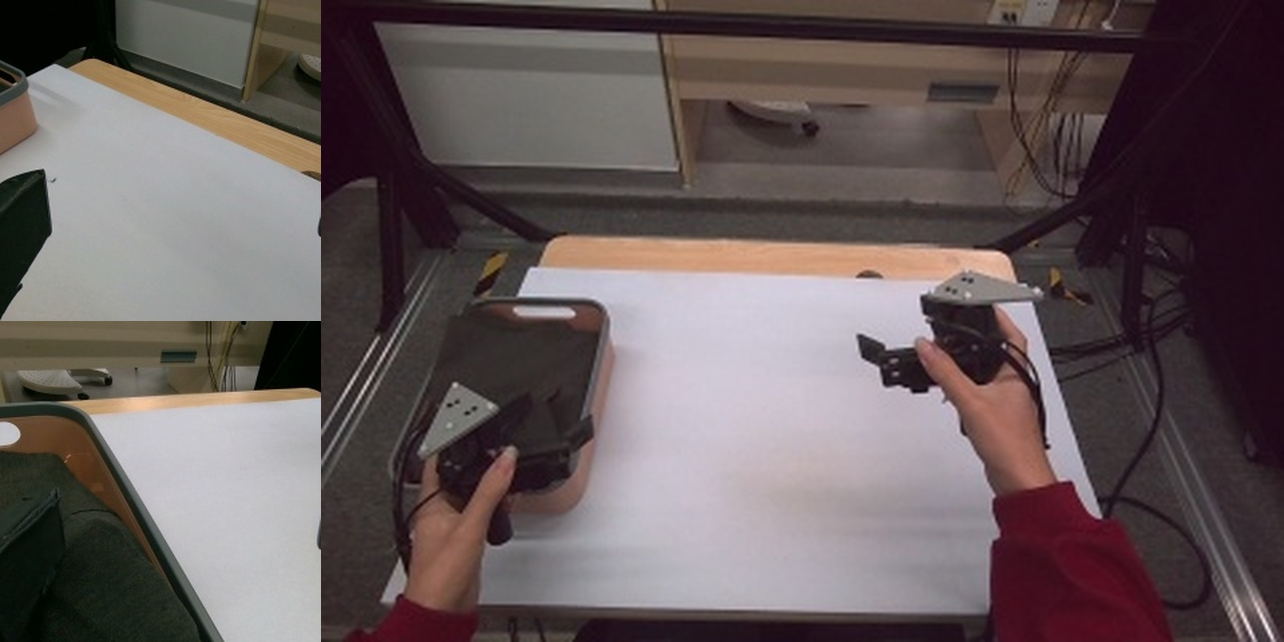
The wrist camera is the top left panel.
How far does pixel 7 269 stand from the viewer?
0.227 feet

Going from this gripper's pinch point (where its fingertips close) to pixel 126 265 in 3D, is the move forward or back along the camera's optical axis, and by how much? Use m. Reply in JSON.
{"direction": "forward", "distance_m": 0.185}

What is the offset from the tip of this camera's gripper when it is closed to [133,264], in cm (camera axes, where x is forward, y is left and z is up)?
(18.6, 3.6, -10.0)

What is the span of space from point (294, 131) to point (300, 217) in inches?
46.07

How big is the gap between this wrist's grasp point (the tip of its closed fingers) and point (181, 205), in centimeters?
24.4

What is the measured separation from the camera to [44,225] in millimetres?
87

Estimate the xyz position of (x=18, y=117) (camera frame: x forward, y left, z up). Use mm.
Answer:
(413, 204, 62)

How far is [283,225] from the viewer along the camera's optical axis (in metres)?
0.33

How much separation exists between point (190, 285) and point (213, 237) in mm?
59

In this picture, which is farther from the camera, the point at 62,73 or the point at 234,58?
the point at 234,58

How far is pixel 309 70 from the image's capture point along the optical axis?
163.4 cm

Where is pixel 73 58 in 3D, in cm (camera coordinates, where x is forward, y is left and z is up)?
(180.1, 54.6, 63.8)

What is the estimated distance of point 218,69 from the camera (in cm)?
155.7

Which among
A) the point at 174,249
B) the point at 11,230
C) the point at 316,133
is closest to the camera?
the point at 11,230

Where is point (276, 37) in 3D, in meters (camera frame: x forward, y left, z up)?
(1.316, -0.524, 0.555)

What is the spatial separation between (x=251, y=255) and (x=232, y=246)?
0.02m

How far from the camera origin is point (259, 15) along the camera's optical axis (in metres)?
1.29

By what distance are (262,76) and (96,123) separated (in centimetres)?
139.6

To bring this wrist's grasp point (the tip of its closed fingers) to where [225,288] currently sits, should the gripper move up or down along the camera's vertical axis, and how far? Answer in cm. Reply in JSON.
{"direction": "down", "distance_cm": 11.6}

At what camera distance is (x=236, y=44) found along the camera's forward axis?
4.638 ft

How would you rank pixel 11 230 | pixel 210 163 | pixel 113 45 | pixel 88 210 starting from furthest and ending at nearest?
pixel 113 45 → pixel 210 163 → pixel 88 210 → pixel 11 230

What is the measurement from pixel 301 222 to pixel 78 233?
0.827 feet

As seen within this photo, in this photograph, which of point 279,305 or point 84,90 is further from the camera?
point 84,90

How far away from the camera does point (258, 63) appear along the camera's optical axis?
1485 mm

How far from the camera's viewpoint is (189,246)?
31.1cm

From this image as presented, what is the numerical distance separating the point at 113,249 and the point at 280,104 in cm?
146.7

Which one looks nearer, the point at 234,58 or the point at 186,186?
the point at 186,186
